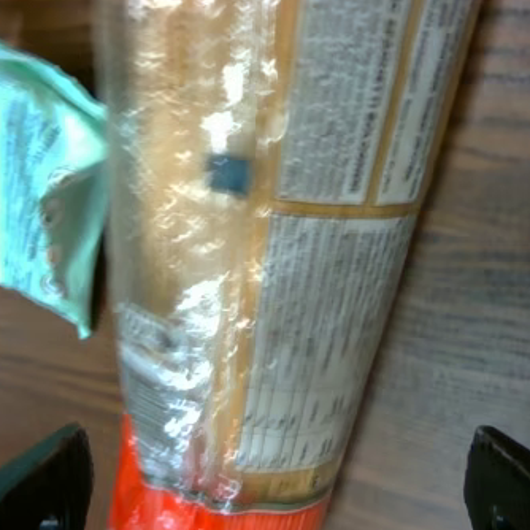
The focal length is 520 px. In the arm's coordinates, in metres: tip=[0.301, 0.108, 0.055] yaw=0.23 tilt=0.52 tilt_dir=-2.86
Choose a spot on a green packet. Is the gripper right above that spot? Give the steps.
Green packet: at (18, 226)
Spot straight below the gripper: (363, 339)
Gap right in the image: about -0.128 m
Gap up in the image: about 0.006 m
Image right, in the arm's axes = (cos(yaw), sin(yaw)) = (cos(0.23), sin(0.23)) = (0.974, 0.228)
Image up, in the arm's axes = (-sin(yaw), cos(yaw)) = (-0.228, 0.974)
Move = gap right * image right + gap up * image up = -0.128 * (0.974, 0.228) + 0.006 * (-0.228, 0.974) = (-0.126, -0.023) m
New position = tip + move = (0.301, 0.108) + (-0.126, -0.023) = (0.175, 0.085) m
Distance to move = sqrt((-0.126)^2 + (-0.023)^2) = 0.128 m
Lined up (within 0.02 m)? 0.128 >= 0.02, so no
